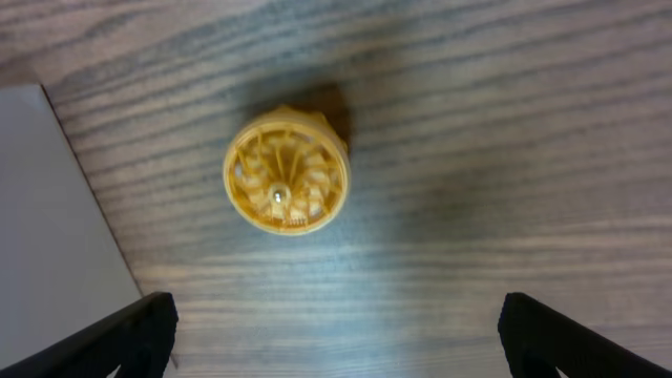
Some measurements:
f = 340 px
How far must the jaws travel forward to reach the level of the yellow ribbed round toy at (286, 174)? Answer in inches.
Around 1.8 inches
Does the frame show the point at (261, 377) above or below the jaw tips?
Below
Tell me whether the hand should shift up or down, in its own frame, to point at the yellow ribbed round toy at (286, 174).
Up
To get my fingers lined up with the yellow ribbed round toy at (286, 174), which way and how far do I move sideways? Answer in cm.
1.8 centimeters left
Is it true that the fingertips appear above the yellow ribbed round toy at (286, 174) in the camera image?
No
